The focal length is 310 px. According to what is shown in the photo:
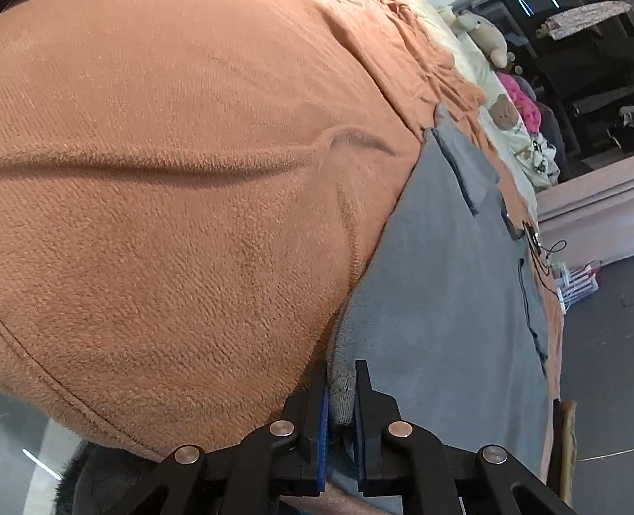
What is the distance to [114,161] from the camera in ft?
0.276

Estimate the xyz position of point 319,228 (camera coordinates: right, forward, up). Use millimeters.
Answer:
(1, 152, 14)

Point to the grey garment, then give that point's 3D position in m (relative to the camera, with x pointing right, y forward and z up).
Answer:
(450, 292), at (0.112, 0.240, -0.028)

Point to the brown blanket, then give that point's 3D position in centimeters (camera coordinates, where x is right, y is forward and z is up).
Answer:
(161, 168), at (-5.6, 9.7, 3.3)

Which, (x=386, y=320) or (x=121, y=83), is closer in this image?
(x=121, y=83)

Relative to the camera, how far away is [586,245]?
137.4cm

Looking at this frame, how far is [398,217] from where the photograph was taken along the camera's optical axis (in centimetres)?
21.1

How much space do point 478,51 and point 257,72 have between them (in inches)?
63.85

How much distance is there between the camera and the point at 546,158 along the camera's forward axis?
1.358m

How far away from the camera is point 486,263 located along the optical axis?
35.6cm

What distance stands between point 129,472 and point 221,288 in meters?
0.073

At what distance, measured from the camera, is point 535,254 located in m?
0.696

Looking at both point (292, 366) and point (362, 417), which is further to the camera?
point (292, 366)

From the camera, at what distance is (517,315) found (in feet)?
1.348

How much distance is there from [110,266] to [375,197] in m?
0.169

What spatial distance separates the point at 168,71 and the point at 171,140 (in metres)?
0.048

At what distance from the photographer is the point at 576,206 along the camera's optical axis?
1.274 metres

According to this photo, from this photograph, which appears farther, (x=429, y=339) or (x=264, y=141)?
(x=429, y=339)

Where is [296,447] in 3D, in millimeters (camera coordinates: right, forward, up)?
(-6, 70, -50)
